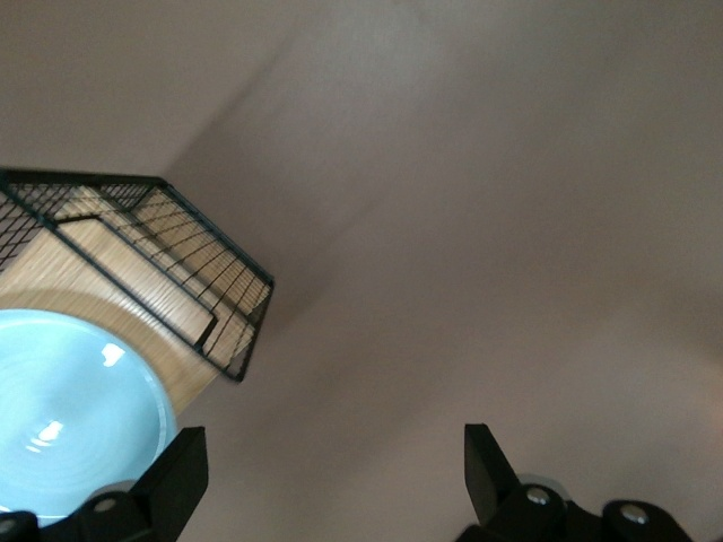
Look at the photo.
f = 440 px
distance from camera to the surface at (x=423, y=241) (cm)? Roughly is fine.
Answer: It's 48 cm away.
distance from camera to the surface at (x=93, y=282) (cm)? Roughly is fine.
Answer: It's 30 cm away.
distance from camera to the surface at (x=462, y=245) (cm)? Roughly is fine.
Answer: It's 49 cm away.
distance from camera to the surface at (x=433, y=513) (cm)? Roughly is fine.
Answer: It's 57 cm away.
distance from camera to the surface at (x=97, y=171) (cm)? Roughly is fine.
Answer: It's 43 cm away.
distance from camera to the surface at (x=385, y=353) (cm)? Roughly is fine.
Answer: It's 51 cm away.
